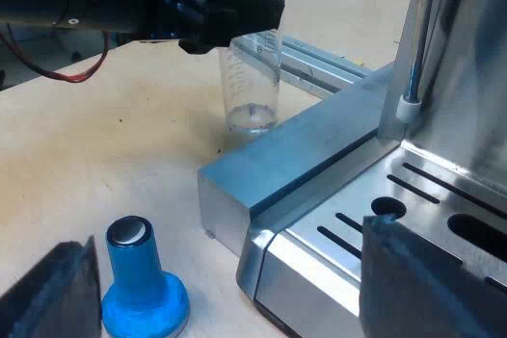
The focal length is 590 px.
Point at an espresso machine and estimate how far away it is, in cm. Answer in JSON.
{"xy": [440, 190], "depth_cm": 34.0}
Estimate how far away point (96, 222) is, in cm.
41.7
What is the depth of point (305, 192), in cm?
35.3
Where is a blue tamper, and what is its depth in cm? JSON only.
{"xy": [142, 286], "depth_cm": 31.9}
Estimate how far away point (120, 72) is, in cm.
59.3
